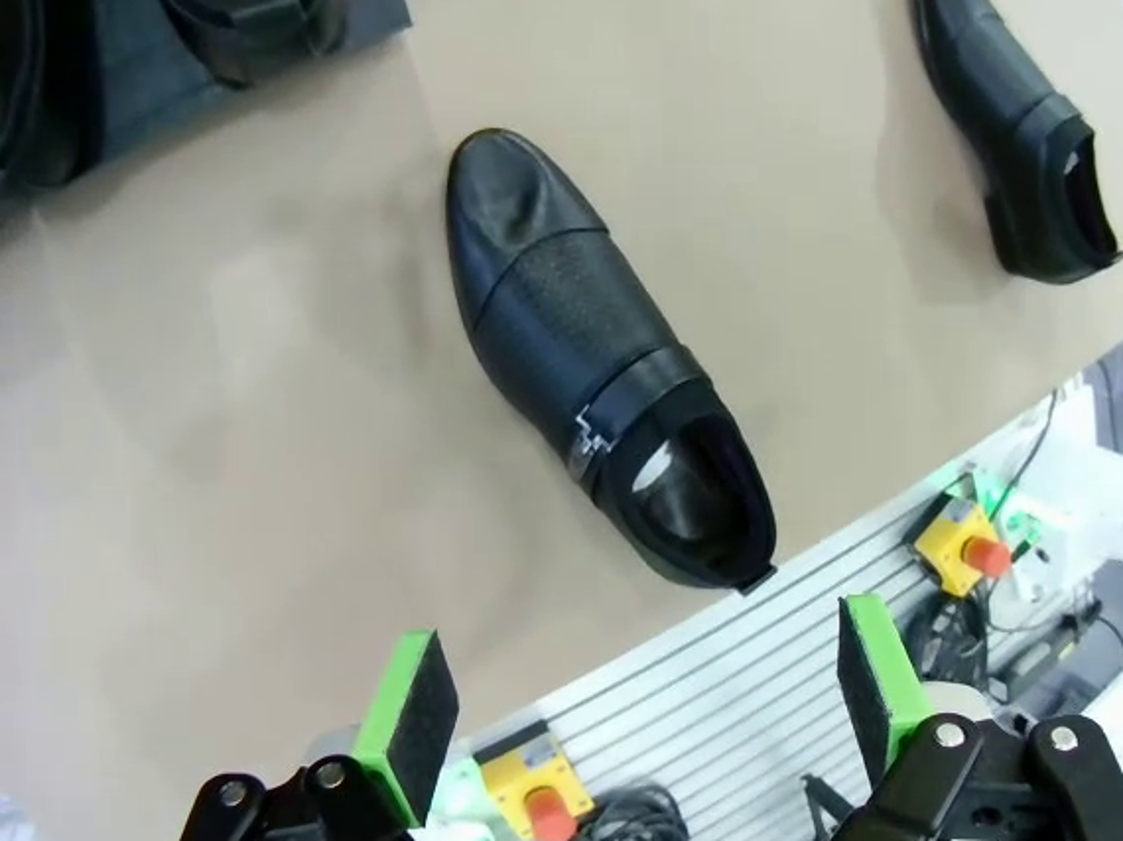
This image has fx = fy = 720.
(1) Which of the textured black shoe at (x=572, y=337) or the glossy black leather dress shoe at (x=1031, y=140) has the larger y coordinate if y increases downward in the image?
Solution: the textured black shoe
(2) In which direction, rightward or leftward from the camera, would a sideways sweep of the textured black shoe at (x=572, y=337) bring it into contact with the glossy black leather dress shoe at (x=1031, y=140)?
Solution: rightward
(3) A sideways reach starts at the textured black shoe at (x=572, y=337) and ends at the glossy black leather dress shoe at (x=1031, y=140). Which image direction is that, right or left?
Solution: right
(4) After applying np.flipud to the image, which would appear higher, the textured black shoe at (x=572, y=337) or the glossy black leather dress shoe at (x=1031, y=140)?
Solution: the textured black shoe
